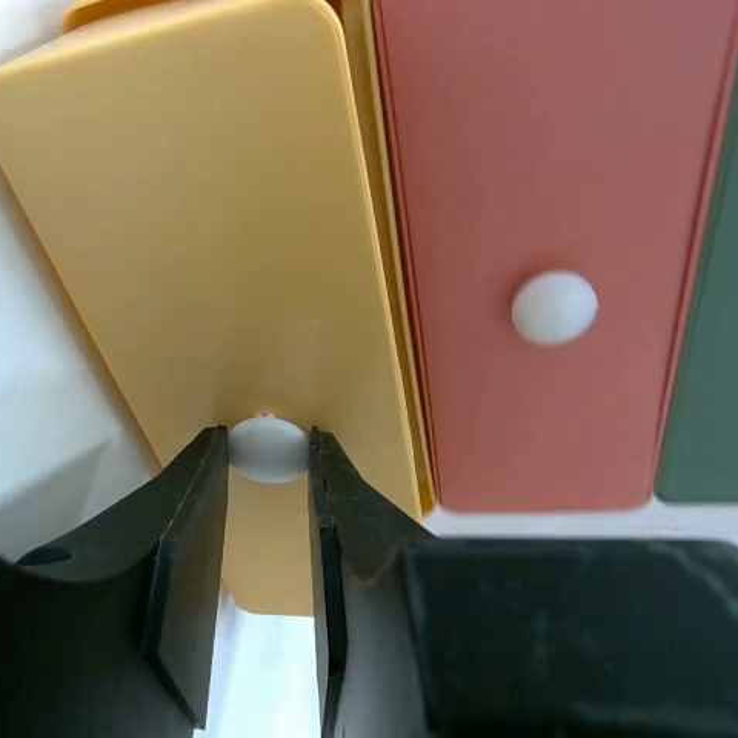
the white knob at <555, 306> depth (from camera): 16.3 cm
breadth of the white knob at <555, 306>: 2.2 cm
